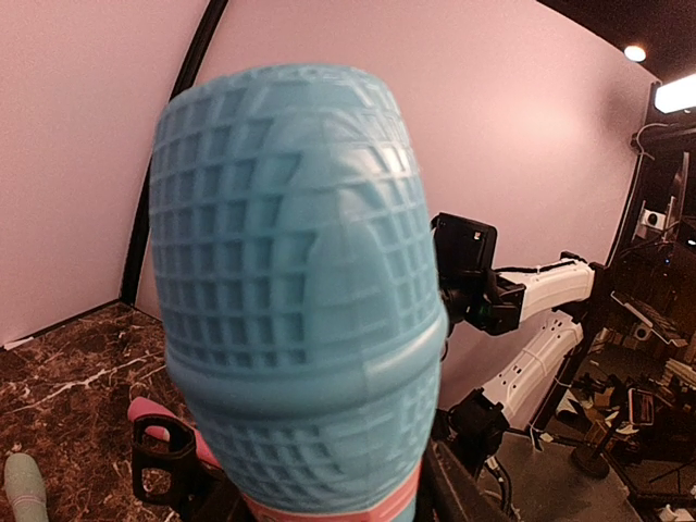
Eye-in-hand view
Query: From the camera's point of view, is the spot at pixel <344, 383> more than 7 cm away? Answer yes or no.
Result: No.
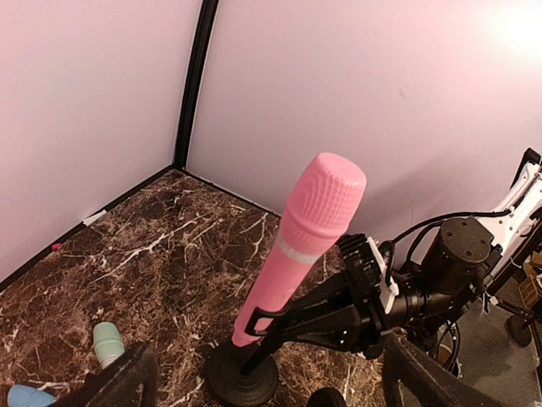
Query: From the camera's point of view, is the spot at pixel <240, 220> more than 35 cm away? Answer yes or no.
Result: Yes.
